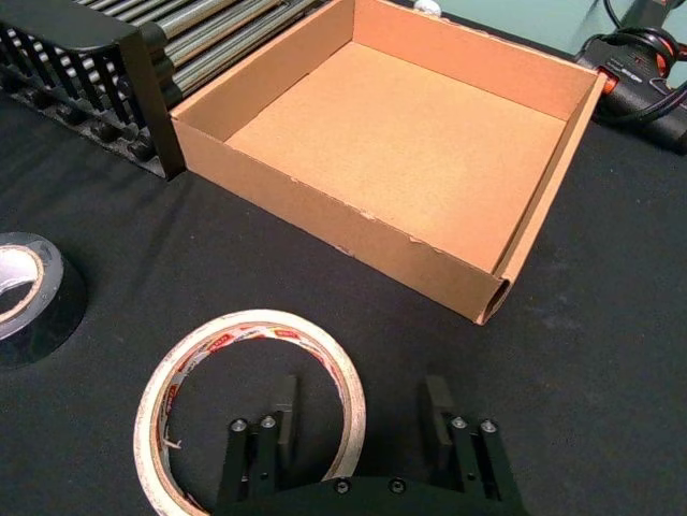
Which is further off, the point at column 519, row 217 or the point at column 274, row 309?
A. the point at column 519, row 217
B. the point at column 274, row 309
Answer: A
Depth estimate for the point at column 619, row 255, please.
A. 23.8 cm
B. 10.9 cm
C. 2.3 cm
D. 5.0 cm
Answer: A
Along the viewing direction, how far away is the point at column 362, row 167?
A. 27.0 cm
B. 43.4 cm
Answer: A
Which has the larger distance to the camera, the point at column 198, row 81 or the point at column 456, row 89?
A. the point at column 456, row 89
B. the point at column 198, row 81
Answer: A
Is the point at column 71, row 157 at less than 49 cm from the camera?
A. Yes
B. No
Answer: A
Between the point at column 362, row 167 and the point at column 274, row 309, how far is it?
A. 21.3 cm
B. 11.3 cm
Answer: B
